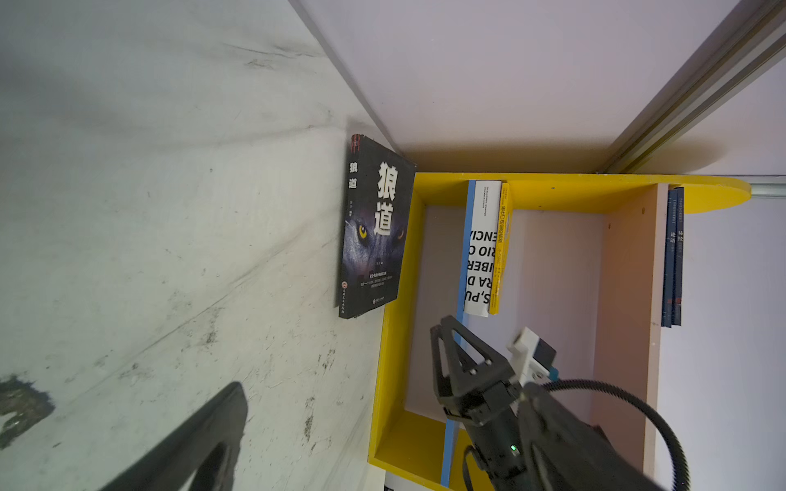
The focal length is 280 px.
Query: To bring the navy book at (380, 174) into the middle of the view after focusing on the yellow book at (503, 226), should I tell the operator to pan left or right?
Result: left
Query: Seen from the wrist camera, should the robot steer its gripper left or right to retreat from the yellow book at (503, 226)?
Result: left
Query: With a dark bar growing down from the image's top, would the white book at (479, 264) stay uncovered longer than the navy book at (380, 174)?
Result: yes
